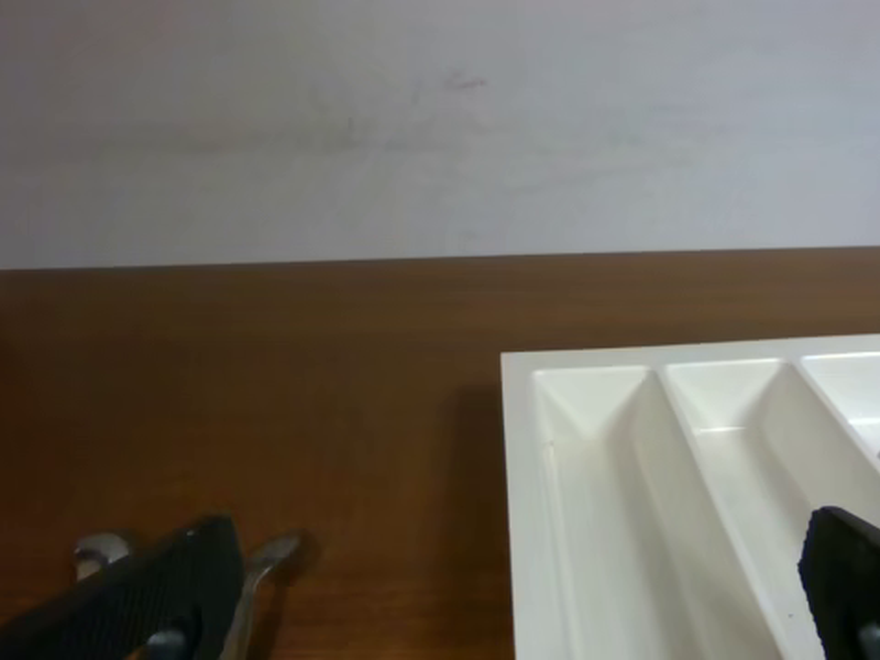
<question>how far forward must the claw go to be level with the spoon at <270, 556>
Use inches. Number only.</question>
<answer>5.6</answer>
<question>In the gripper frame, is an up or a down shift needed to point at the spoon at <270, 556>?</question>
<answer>down</answer>
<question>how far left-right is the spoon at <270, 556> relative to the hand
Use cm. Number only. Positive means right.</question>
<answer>-12.6</answer>
